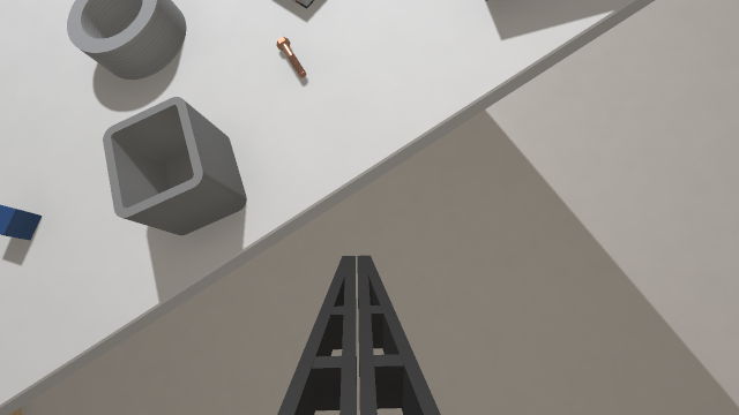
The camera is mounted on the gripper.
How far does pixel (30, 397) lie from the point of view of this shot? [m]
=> 0.377 meters, roughly.
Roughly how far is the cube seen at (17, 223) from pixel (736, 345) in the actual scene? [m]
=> About 1.445 meters, straight-line.
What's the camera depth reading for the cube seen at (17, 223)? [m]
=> That's 0.389 meters.
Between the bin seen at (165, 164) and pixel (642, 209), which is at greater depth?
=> Looks like pixel (642, 209).
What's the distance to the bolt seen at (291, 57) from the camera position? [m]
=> Approximately 0.395 meters.
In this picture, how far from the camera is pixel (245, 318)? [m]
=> 1.208 meters, roughly.
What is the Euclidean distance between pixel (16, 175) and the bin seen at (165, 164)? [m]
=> The distance is about 0.195 meters.
